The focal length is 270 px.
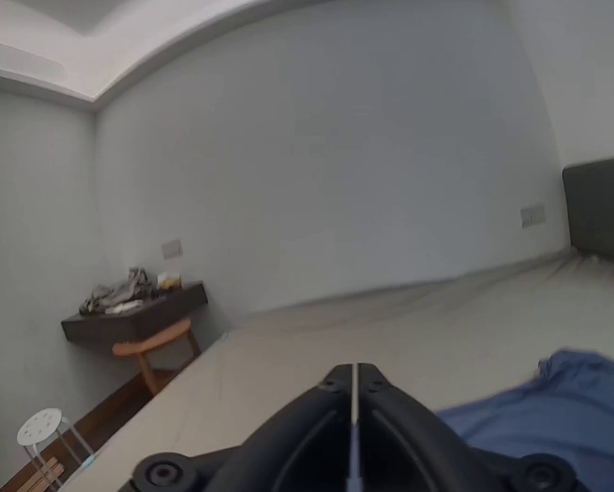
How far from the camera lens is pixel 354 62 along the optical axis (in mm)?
1255

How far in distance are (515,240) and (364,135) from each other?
3.345ft

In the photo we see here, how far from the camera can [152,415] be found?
65.1 centimetres

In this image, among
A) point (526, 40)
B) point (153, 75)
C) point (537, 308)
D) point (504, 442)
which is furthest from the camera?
point (153, 75)

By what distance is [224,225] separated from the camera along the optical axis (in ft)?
5.04

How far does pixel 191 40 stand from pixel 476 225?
2.14m

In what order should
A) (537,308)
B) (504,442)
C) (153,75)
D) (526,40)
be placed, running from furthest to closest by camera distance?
(153,75) > (526,40) > (537,308) > (504,442)

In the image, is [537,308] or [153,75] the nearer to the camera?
[537,308]

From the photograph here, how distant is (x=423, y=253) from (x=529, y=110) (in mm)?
1096

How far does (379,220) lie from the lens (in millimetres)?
1329

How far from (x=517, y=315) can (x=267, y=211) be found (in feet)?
4.20

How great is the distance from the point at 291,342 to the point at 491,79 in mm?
1733

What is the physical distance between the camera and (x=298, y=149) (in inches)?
54.41

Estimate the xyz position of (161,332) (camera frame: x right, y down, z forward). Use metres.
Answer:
(-0.728, 0.410, 1.168)

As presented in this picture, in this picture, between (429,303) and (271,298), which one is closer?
(429,303)

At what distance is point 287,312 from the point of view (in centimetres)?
139.6

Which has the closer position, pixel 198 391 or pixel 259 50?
pixel 198 391

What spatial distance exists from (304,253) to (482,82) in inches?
55.89

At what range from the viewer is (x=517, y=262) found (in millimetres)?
1155

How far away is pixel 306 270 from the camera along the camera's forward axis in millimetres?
1452

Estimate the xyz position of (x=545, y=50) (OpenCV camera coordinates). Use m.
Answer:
(1.278, -1.156, 0.802)

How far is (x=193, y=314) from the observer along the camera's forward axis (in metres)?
1.67

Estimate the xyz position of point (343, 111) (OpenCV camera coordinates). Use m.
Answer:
(0.175, -0.719, 1.303)
